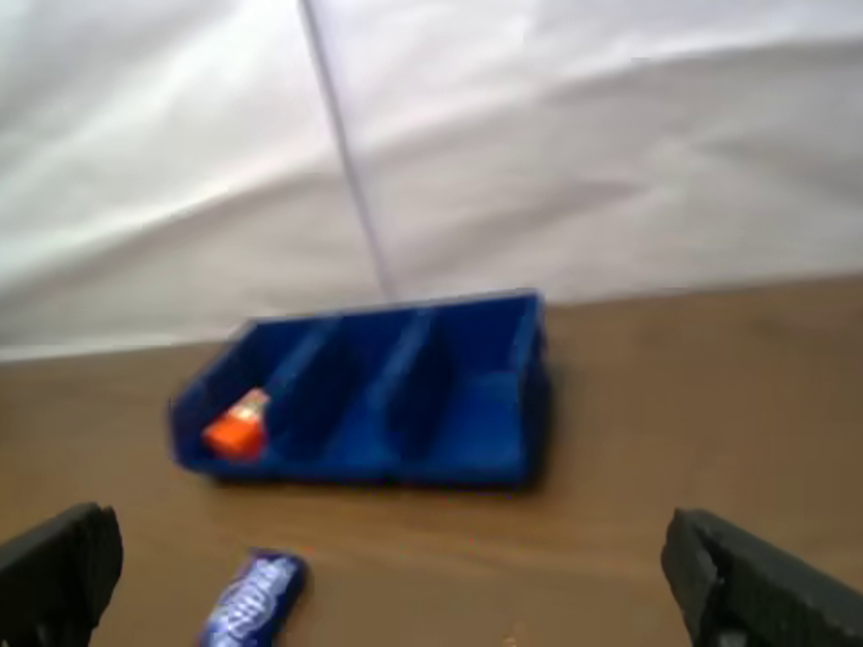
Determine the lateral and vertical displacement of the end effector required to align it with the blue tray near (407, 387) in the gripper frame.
0.1 cm to the right; 17.4 cm down
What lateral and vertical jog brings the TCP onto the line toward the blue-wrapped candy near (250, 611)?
9.1 cm to the left; 24.0 cm down
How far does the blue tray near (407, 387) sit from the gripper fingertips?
34.3 cm
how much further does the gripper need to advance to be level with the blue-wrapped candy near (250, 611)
15.3 cm
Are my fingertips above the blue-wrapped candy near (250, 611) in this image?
yes
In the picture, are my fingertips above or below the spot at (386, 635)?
above
